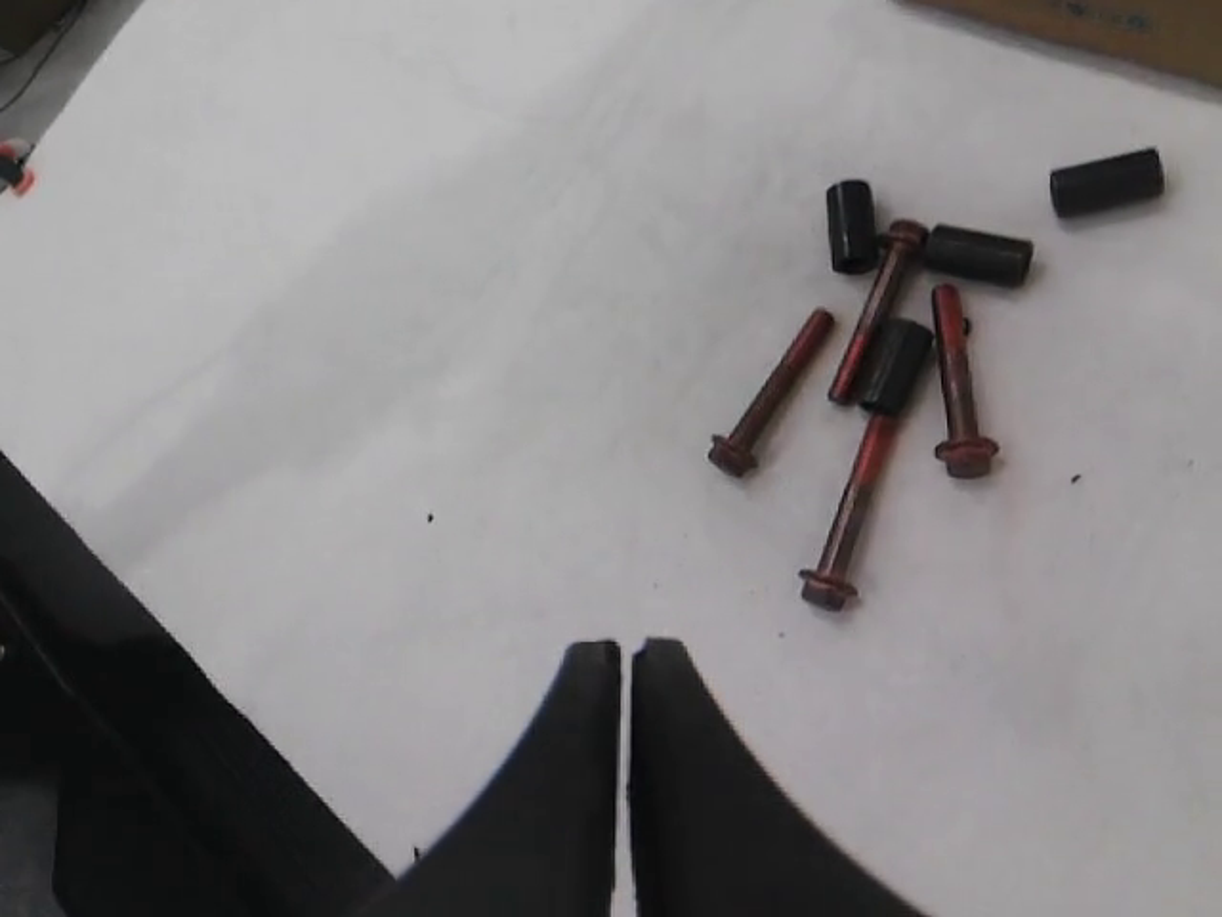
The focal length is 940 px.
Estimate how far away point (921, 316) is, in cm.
34.9
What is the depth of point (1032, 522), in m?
0.312
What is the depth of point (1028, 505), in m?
0.314
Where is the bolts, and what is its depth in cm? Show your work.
Position in the image: (772, 394)
Edges: (723, 472), (812, 311)
Apparent size = √((812 − 723)² + (472 − 311)²) = 184 px
Real size ≈ 7.1 cm
Depth = focal length × real size / apparent size = 940 × 7.1 / 184 = 36.3 cm
